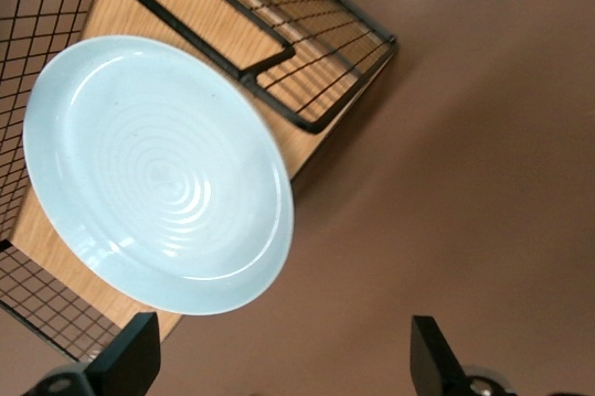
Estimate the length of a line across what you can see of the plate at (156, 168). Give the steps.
Real span ≈ 16.7 cm
Opposite edges: (48, 64), (269, 284)
Span in pixels = √((269 − 48)² + (284 − 64)²) = 312 px
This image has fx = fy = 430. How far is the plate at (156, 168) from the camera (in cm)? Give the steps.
Depth = focal length × real span / span in pixels = 430 × 16.7 / 312 = 23.0 cm
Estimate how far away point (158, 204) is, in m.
0.260
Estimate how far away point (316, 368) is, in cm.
54.0
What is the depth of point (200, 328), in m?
0.570
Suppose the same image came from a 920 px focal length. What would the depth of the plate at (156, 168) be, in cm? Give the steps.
Depth = focal length × real span / span in pixels = 920 × 16.7 / 312 = 49.2 cm
